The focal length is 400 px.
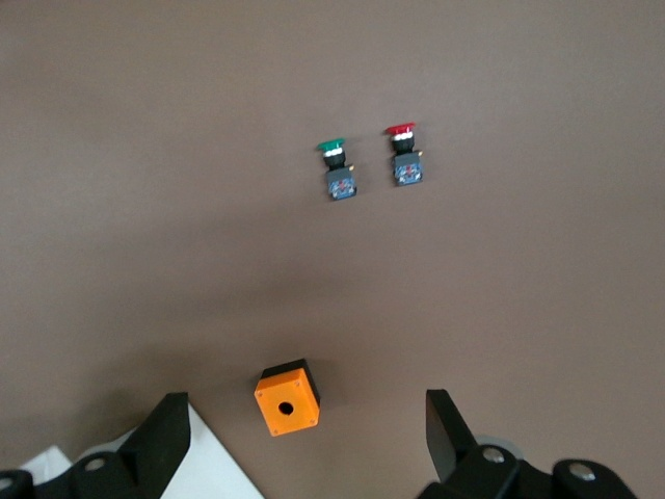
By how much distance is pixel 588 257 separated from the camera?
0.574 metres

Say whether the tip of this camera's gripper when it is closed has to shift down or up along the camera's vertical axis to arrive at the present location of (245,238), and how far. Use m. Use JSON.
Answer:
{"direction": "up", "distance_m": 0.078}

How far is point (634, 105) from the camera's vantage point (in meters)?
0.523

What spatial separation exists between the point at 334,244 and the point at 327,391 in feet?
0.798

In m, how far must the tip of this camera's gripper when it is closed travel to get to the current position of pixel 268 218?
0.443

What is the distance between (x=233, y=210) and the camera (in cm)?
58.5

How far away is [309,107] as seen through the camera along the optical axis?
54.4 cm

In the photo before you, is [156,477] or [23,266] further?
[23,266]

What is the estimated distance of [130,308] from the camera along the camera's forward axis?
63.1cm

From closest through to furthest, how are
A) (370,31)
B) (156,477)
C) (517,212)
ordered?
(156,477) < (370,31) < (517,212)

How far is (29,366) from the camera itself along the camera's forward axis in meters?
0.666

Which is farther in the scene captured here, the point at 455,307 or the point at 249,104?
the point at 455,307

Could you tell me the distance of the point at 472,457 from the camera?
10.7 cm

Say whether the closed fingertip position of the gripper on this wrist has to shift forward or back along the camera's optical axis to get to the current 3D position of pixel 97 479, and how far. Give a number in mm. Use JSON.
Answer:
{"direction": "back", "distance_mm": 65}

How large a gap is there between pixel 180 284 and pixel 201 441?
26.6 centimetres

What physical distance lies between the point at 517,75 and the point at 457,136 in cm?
10.7

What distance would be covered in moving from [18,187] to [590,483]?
74.5 centimetres

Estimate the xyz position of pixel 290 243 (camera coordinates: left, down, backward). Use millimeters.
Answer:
(65, -11, -592)

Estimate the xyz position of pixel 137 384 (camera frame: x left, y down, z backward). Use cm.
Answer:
(32.8, 22.1, -66.4)

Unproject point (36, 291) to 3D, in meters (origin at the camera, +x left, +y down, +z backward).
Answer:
(0.474, 0.064, -0.632)

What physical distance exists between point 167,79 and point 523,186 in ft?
1.675

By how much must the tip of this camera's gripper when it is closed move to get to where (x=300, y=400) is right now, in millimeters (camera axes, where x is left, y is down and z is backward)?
(39, 159, -423)

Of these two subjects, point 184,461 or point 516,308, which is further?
point 184,461

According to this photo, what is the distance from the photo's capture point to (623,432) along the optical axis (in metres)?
0.639

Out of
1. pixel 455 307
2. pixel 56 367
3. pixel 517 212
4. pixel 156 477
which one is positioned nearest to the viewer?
pixel 156 477

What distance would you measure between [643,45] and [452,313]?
42.6cm

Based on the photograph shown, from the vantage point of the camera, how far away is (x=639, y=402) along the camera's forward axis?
0.625 m
